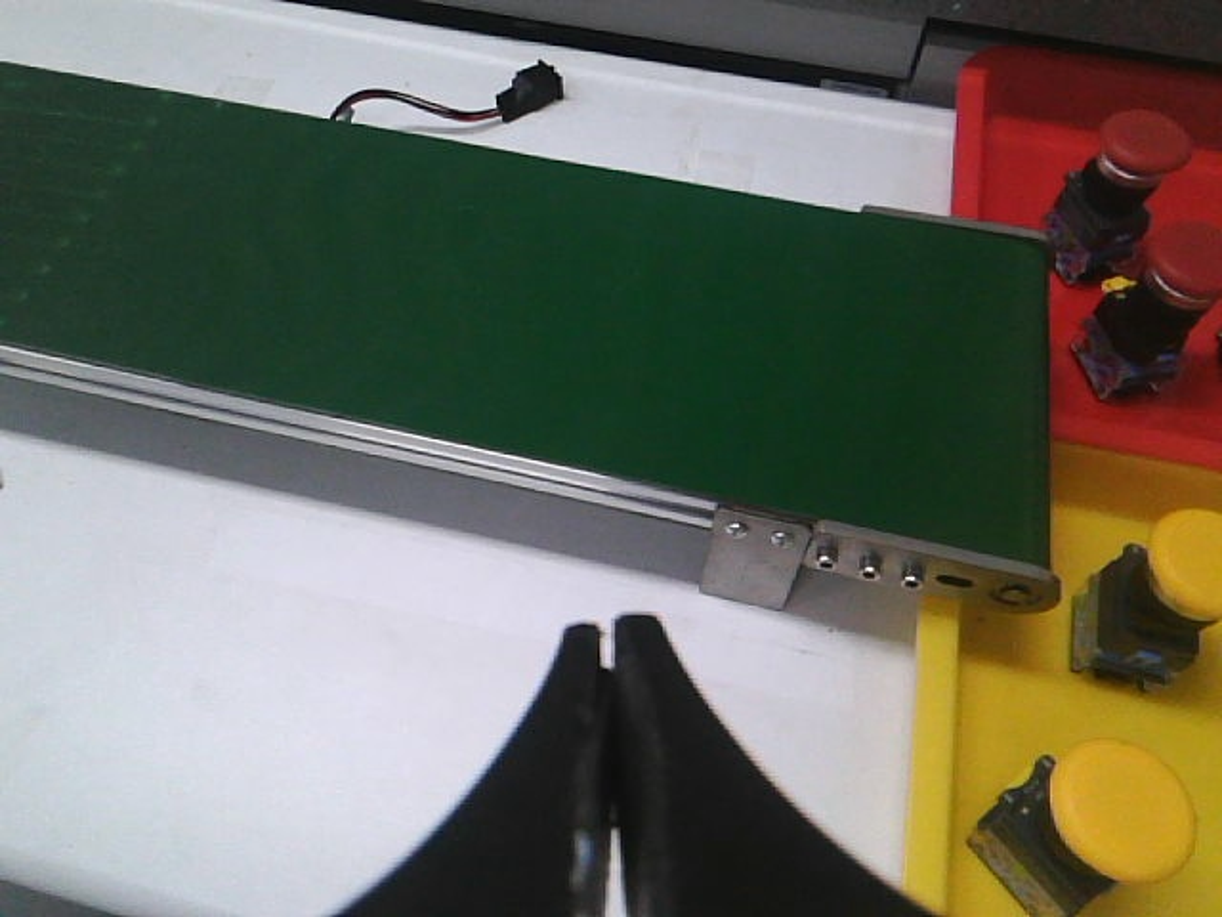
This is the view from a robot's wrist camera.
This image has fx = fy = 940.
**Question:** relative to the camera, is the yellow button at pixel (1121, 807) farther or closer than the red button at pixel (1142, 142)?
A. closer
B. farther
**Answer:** A

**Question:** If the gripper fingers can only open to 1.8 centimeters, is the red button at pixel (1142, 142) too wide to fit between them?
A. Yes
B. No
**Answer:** A

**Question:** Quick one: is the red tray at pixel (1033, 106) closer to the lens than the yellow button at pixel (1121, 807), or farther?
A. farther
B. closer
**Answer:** A

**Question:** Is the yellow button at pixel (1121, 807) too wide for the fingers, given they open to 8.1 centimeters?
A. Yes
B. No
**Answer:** B

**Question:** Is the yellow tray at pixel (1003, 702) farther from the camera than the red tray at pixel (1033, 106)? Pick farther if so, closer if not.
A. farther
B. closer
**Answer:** B

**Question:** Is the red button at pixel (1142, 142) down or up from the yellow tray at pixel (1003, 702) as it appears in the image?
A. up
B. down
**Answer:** A

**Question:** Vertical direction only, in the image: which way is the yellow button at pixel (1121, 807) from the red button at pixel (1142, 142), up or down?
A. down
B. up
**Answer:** A

